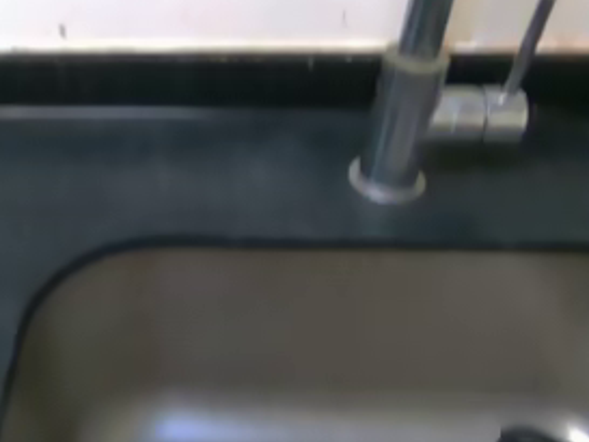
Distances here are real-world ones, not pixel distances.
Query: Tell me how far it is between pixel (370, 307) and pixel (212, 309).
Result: That's roughly 9.2 cm.
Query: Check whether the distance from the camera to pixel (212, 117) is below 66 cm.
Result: Yes
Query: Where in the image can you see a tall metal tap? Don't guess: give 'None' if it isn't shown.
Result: (441, 11)
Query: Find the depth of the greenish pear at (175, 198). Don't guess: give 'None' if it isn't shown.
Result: None
